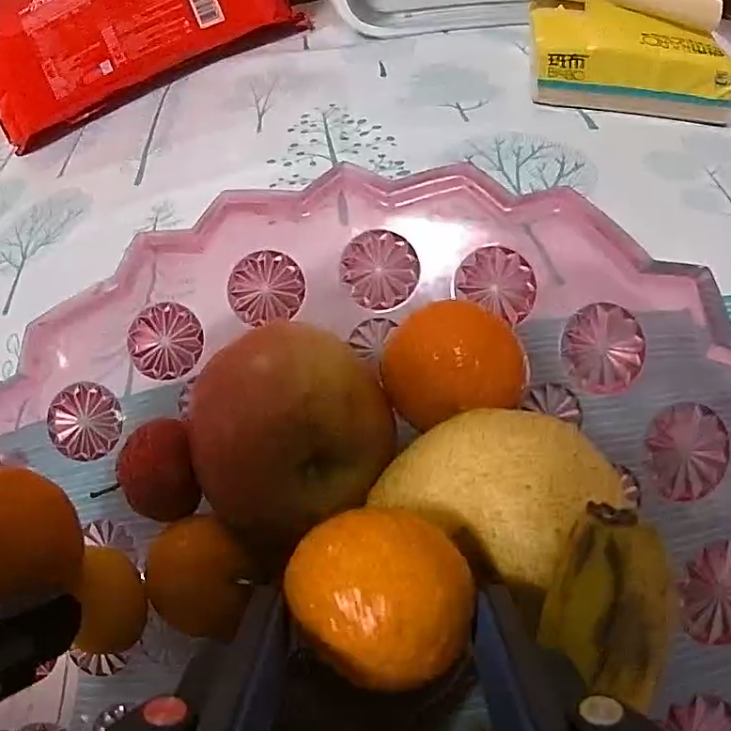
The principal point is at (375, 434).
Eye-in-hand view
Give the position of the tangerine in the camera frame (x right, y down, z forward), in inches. (0.0, 1.1, 4.2)
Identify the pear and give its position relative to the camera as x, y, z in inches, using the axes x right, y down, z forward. (1.1, 0.2, 5.2)
